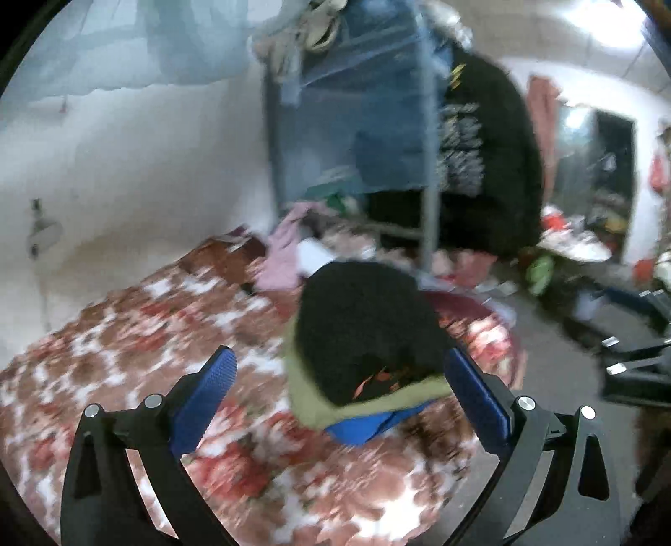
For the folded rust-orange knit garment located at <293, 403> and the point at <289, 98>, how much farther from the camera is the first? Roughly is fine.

I'd need a view that shows the folded rust-orange knit garment, and this one doesn't.

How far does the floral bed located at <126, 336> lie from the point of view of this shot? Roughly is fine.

69cm.

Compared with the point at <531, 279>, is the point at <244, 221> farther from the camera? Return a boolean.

False

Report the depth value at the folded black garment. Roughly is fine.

36cm.

